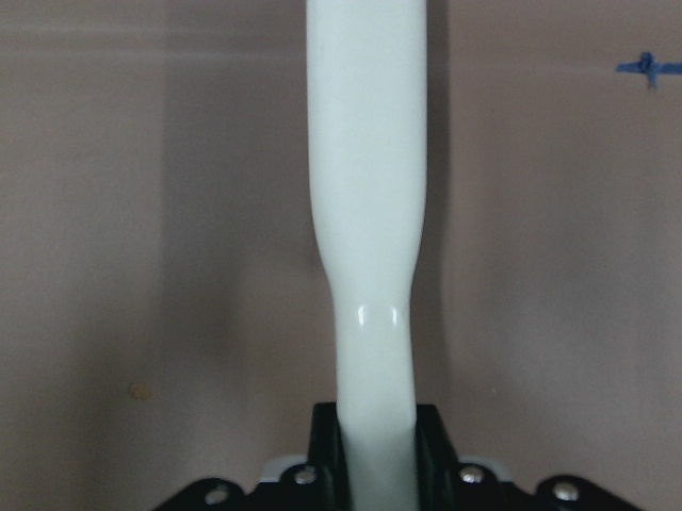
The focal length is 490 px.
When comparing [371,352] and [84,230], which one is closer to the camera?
[371,352]

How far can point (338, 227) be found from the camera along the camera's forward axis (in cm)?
15.4

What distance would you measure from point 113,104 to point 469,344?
0.18m

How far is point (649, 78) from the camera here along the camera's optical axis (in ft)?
0.74

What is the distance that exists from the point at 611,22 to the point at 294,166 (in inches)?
6.28

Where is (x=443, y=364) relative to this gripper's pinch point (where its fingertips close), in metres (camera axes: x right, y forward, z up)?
(0.031, 0.055, 0.011)

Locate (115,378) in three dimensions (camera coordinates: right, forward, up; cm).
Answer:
(-9.5, 20.6, -5.0)

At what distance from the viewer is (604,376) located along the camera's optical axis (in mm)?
220

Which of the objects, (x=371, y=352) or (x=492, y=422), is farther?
(x=492, y=422)

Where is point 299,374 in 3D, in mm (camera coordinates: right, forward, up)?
(-19, 211, -50)

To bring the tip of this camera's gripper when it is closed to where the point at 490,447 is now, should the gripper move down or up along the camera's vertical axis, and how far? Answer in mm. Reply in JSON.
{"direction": "down", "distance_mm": 26}

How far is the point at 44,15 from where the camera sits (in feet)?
0.68

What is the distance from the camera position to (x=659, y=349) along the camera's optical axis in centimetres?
22.3

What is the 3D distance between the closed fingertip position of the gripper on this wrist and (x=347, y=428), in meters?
0.02

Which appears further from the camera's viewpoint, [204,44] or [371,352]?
[204,44]

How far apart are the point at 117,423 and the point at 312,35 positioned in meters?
0.17

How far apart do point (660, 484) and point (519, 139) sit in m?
0.17

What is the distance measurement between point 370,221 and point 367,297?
2.3cm

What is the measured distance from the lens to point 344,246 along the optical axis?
153mm

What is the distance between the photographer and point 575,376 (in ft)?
0.72

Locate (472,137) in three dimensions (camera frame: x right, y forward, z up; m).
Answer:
(0.057, 0.219, 0.053)

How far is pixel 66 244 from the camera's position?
0.21m

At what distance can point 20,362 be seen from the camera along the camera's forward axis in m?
0.20

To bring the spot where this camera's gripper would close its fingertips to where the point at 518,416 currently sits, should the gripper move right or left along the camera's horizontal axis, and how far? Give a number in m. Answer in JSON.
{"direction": "right", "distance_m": 0.064}

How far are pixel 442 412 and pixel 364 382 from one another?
0.271 ft
